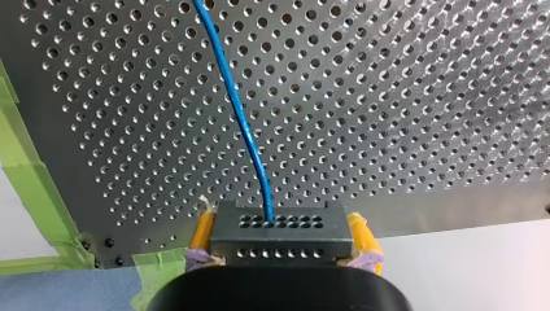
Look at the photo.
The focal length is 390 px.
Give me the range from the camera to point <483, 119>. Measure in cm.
It's roughly 37.5 cm from the lens.
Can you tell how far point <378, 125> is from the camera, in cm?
Somewhere near 37.5 cm.
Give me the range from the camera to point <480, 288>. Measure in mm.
It's roughly 526 mm from the lens.
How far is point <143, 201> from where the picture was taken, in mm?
Roughly 420 mm from the viewpoint.
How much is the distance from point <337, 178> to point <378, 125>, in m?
Around 0.070 m, point to point.
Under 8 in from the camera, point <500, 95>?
no
